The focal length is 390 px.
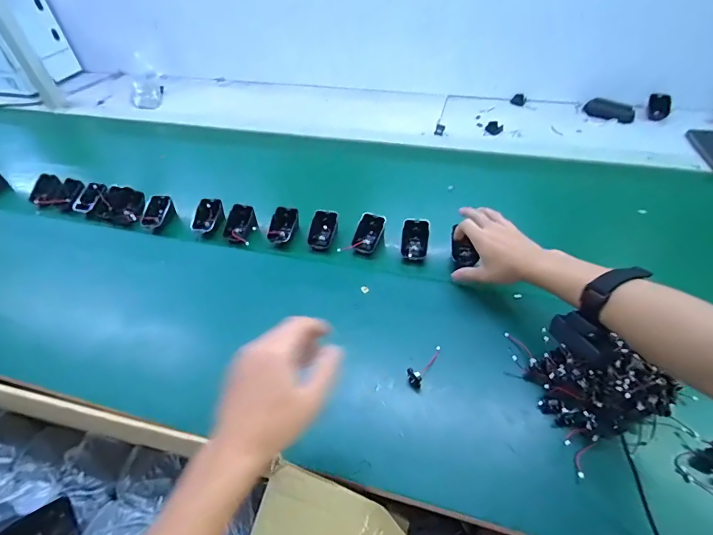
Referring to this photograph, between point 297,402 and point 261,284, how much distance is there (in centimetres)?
37.4

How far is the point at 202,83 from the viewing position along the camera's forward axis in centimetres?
124.5

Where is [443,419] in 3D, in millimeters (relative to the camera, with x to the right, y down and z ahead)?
(108, 188, 478)

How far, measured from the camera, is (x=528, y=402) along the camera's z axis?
0.46 metres

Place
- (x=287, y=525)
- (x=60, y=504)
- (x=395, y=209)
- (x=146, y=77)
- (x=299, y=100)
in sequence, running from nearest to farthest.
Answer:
(x=287, y=525) → (x=60, y=504) → (x=395, y=209) → (x=146, y=77) → (x=299, y=100)

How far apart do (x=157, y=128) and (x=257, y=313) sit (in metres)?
0.96

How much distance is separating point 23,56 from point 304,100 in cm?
77.1

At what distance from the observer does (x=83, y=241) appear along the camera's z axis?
74.9cm

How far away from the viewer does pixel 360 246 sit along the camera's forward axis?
663 mm

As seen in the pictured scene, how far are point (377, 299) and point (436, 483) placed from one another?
26.0 centimetres

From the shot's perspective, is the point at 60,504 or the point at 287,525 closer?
the point at 287,525

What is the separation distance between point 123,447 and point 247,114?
1.08 m

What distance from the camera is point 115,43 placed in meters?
1.31

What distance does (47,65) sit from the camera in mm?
1272

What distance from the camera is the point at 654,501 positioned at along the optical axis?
1.282ft

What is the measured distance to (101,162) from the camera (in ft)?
4.43

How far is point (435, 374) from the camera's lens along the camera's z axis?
0.51 meters

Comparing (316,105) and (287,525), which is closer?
(287,525)

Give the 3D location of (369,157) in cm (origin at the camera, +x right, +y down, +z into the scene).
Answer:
(2.7, -22.2, 78.6)

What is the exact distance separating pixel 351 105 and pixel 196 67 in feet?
1.81

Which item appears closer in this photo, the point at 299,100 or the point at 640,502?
the point at 640,502

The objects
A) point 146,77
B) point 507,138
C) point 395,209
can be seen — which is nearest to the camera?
point 395,209

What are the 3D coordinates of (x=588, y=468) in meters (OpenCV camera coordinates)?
(0.248, 0.214, 0.412)
